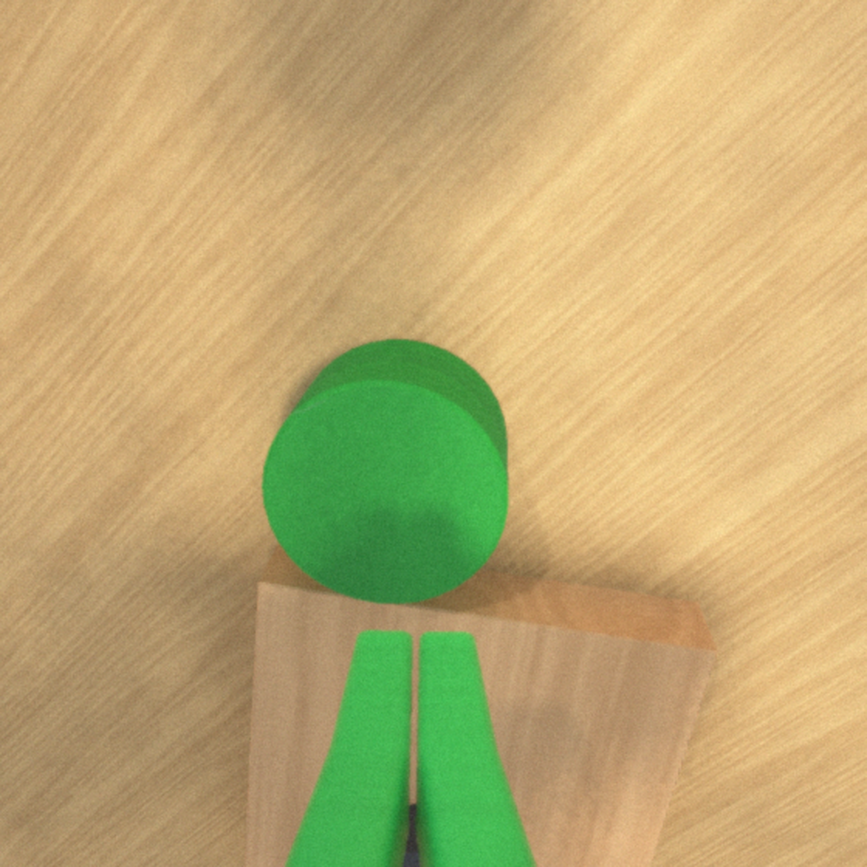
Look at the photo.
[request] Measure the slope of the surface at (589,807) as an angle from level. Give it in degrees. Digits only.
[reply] 0
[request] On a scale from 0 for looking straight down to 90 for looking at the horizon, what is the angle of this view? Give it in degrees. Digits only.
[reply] 22
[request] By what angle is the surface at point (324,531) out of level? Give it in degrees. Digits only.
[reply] 0
